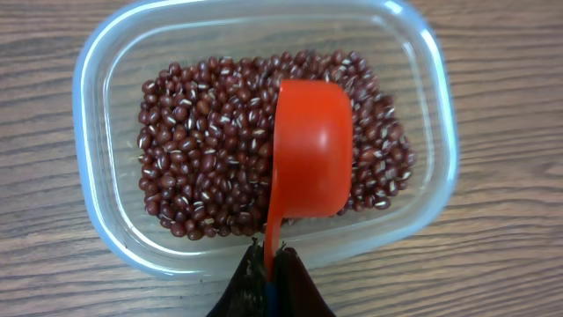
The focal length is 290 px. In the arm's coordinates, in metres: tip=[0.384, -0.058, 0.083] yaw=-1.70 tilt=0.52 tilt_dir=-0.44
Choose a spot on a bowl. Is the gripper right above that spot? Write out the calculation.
Bowl: at (329, 18)
Where the gripper would land: (262, 233)
Error right in the image: about 0.052 m
Error up in the image: about 0.140 m
Image right, in the arm's axes = (cos(yaw), sin(yaw)) = (cos(-1.70), sin(-1.70)) = (-0.129, -0.992)
Image up, in the arm's axes = (-sin(yaw), cos(yaw)) = (0.992, -0.129)
Move = error right * image right + error up * image up = 0.052 * (-0.129, -0.992) + 0.140 * (0.992, -0.129) = (0.132, -0.070) m
Goal = tip + move = (0.384, -0.058) + (0.132, -0.070) = (0.516, -0.128) m
Distance to move = sqrt(0.132^2 + (-0.070)^2) = 0.149 m
Lined up (within 0.02 m)? 0.149 >= 0.02, so no
